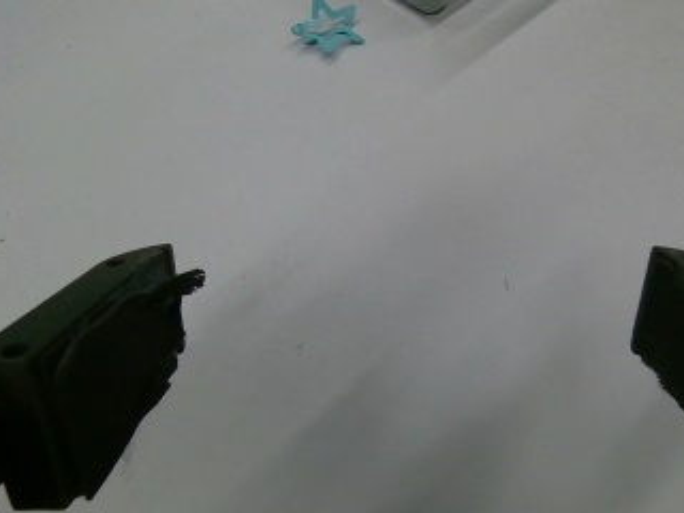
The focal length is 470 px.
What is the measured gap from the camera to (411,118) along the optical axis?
17.6cm

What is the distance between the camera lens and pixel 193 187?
0.578 ft

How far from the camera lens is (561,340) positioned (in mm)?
131

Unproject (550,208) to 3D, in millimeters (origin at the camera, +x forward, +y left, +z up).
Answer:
(150, -70, 16)

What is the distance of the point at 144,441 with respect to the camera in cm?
13.7

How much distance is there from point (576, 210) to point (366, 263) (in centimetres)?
7.2

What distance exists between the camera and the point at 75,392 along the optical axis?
64mm

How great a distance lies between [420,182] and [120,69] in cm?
14.6

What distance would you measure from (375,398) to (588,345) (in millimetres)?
64

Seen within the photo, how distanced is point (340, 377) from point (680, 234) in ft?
0.381

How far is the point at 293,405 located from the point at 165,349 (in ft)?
0.194

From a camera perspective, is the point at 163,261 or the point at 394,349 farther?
the point at 394,349

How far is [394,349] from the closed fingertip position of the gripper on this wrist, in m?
0.032

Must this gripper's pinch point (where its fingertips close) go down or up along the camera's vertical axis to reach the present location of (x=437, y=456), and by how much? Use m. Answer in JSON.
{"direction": "down", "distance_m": 0.046}

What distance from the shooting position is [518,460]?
0.120 m

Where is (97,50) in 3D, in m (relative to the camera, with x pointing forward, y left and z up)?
(0.220, 0.112, 0.095)

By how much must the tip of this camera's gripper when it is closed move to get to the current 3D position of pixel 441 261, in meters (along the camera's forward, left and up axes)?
(0.035, -0.015, 0.006)

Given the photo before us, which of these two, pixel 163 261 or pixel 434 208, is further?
pixel 434 208

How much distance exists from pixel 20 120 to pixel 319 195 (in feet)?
0.456

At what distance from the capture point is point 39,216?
0.180m

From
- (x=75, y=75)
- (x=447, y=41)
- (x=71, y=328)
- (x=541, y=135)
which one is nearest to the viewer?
(x=71, y=328)

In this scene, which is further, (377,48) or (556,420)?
(377,48)

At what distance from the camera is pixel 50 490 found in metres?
0.063

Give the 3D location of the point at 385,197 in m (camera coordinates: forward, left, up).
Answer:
(0.162, -0.016, 0.021)

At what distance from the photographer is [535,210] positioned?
0.151 meters

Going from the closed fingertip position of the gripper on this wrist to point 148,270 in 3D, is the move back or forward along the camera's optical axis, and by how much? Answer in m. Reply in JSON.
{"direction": "back", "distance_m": 0.030}

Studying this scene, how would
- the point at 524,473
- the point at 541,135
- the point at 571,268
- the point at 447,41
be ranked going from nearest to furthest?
the point at 524,473 < the point at 571,268 < the point at 541,135 < the point at 447,41
